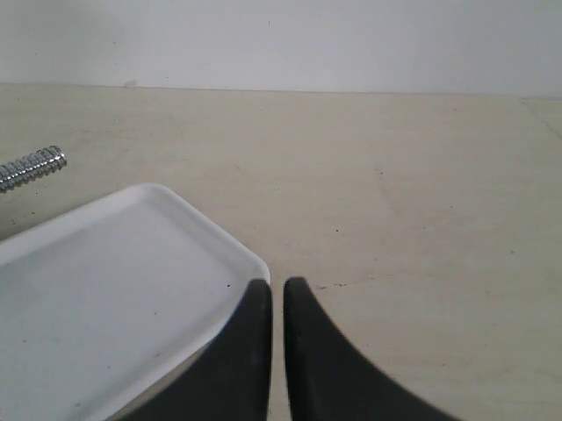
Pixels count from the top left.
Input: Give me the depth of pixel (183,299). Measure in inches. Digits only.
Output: 13.7
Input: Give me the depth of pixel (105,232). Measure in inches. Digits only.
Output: 16.1
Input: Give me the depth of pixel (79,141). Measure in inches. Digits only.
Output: 21.7
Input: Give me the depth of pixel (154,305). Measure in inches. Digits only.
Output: 13.5
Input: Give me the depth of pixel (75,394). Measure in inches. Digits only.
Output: 11.1
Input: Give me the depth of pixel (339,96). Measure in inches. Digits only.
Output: 27.7
